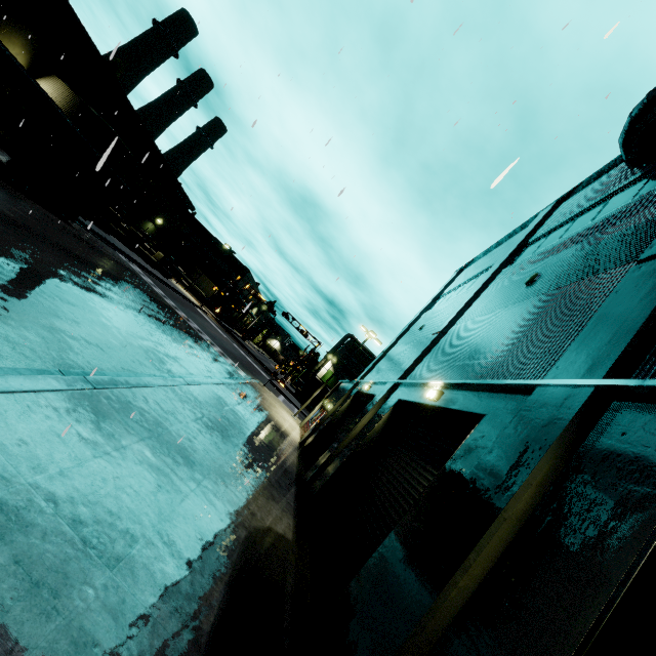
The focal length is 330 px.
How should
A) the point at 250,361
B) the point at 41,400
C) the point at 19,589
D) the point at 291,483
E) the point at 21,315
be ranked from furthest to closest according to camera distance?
the point at 250,361
the point at 291,483
the point at 21,315
the point at 41,400
the point at 19,589

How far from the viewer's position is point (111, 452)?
480 cm

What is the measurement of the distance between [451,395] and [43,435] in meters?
7.04

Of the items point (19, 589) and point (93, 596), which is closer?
point (19, 589)

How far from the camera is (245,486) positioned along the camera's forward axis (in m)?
7.73

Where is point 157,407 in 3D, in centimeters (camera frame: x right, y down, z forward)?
(-385, 179, 739)

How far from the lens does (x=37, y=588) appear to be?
2654mm

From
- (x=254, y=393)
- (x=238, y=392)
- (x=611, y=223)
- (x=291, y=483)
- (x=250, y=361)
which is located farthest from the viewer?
(x=250, y=361)

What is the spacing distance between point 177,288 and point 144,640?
45.1 meters

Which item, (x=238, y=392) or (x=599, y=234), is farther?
(x=238, y=392)

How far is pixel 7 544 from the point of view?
2742 millimetres

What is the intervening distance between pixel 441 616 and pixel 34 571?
3625 mm

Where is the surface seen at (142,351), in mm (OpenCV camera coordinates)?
(-6139, 765, 10883)

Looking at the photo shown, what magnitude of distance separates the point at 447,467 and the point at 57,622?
15.7ft

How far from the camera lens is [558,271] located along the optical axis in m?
7.89

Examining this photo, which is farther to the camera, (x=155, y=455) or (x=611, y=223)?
(x=611, y=223)

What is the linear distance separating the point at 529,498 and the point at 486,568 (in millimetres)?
810

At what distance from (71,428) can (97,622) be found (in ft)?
8.50

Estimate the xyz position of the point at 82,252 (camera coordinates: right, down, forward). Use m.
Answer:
(-11.87, -3.64, 15.86)

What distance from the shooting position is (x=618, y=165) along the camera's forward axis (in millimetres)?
10805

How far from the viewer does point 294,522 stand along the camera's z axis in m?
8.37

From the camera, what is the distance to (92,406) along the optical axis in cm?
539

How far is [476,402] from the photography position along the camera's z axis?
6117 millimetres
